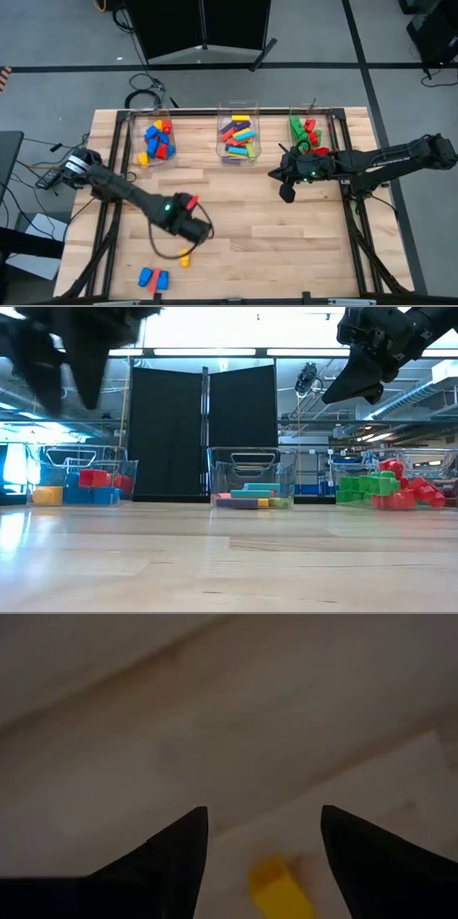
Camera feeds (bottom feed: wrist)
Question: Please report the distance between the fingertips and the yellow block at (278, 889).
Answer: approximately 0.111 m

